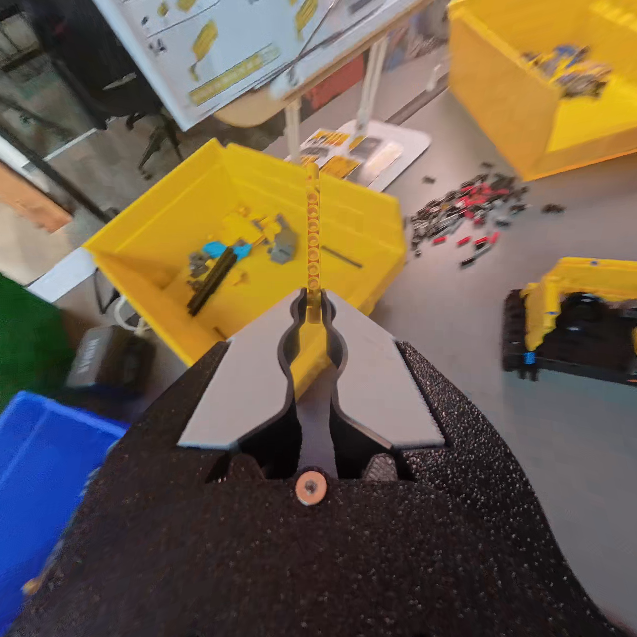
The yellow bin at column 165, row 220 is how far from the yellow beam at column 313, row 241? 0.298 meters.
Can you measure the spot at column 407, row 434 to the spot at column 219, row 296? 0.335 meters.
How far from the camera would you say the yellow beam at column 313, row 241 is? 0.148 meters.
From this vantage point, how far off is the yellow bin at column 165, row 220? 0.353 meters.
ok so the spot at column 407, row 434 and the spot at column 219, row 296, which one is further away from the camera in this shot The spot at column 219, row 296.
Report the depth value at the spot at column 3, row 88. 3.108 meters.
What's the distance to the spot at column 579, row 218 from the camera position? 0.292 meters.
Range to the spot at column 11, row 600? 0.233 meters.
